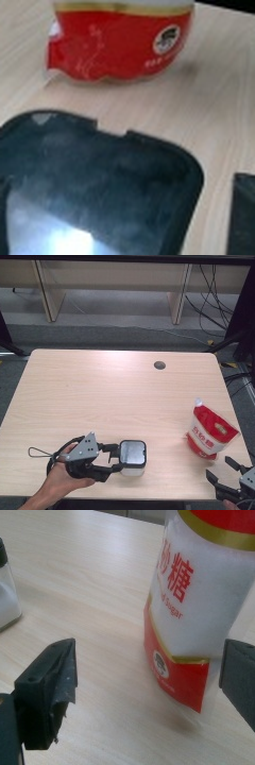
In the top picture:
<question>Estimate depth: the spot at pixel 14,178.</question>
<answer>Roughly 15.2 centimeters.</answer>
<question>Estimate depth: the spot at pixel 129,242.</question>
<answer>Roughly 13.7 centimeters.</answer>
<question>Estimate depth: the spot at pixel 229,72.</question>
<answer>Roughly 38.8 centimeters.</answer>
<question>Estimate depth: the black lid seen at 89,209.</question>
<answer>Roughly 14.5 centimeters.</answer>
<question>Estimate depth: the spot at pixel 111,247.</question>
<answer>Roughly 13.5 centimeters.</answer>
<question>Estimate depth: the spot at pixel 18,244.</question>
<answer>Roughly 13.3 centimeters.</answer>
